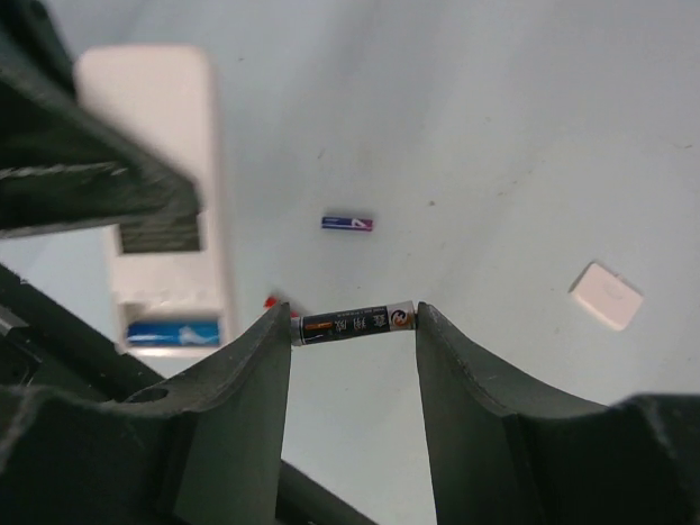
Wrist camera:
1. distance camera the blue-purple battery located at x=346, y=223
14 inches
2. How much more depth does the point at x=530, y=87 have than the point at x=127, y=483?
12 inches
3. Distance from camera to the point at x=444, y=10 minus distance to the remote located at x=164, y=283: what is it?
7 inches
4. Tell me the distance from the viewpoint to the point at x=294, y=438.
14 inches
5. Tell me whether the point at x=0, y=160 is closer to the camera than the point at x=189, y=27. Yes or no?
yes
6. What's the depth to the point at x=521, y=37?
15 inches
